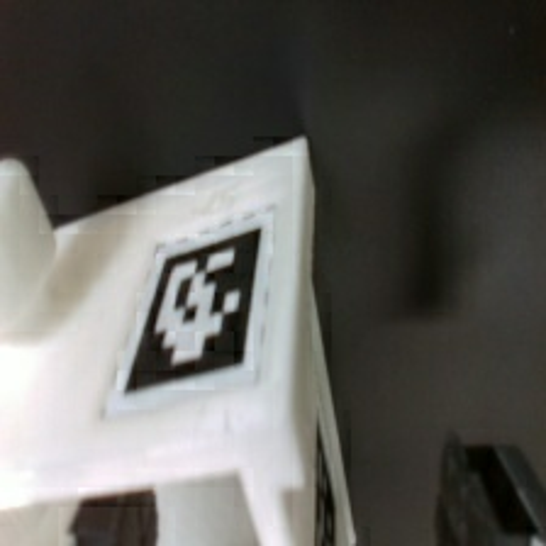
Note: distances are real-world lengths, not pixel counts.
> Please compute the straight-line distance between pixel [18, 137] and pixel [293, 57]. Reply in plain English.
My estimate is 2.6 inches.
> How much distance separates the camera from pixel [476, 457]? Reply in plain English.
Looks like 3.1 inches.
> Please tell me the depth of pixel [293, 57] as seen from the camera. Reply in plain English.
3.1 inches.
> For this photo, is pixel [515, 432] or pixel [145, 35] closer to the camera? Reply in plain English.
Going with pixel [145, 35].
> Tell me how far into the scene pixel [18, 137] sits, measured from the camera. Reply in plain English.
It's about 3.6 inches away.
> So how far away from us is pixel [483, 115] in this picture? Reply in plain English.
The depth is 3.1 inches.
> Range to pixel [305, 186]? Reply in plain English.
Approximately 3.1 inches.
